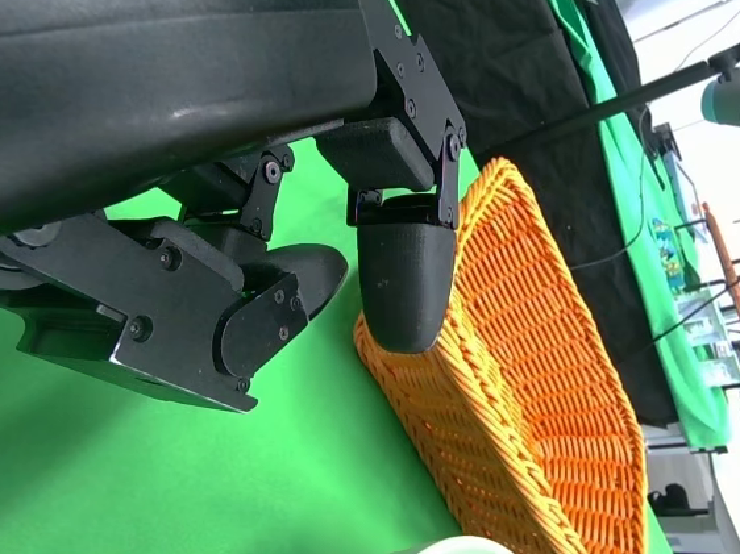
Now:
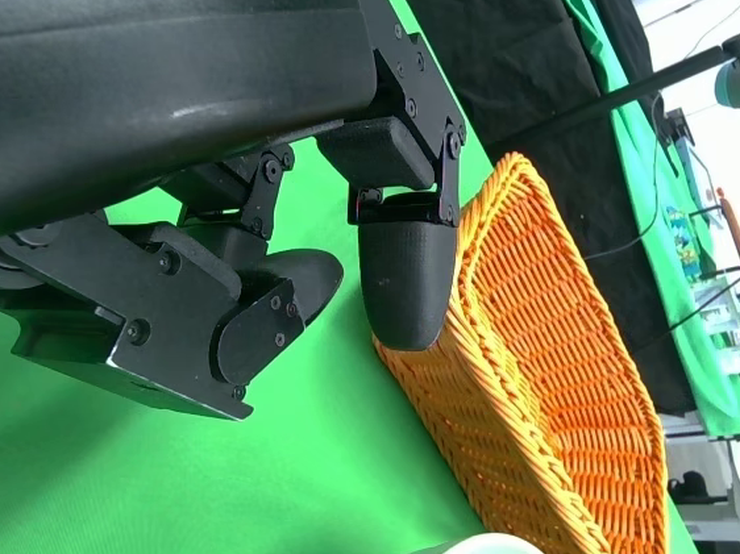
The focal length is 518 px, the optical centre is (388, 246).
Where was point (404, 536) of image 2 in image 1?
[381, 539]
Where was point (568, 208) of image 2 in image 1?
[554, 218]
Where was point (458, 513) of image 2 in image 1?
[437, 519]
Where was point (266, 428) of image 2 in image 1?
[243, 428]
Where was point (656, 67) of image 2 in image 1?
[644, 81]
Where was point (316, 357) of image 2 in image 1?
[297, 359]
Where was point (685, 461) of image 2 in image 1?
[667, 473]
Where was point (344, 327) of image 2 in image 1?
[326, 329]
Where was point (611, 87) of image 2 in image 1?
[599, 99]
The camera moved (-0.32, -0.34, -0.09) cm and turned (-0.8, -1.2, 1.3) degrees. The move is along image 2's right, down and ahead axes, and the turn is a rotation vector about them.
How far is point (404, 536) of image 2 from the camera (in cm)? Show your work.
Same point in image 1: (381, 539)
Lens distortion: small
Without the rotation = (381, 539) rotated by (0.8, 1.2, -1.3) degrees = (398, 530)
Disparity in x = 398 - 404 = -6 px, too small to triangulate
Depth ~ 27.9 cm
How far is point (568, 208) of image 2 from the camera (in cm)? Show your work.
Same point in image 1: (554, 218)
Lens distortion: small
Without the rotation = (554, 218) rotated by (0.8, 1.2, -1.3) degrees = (565, 207)
Disparity in x = 565 - 568 = -3 px, too small to triangulate
Depth ~ 82.4 cm
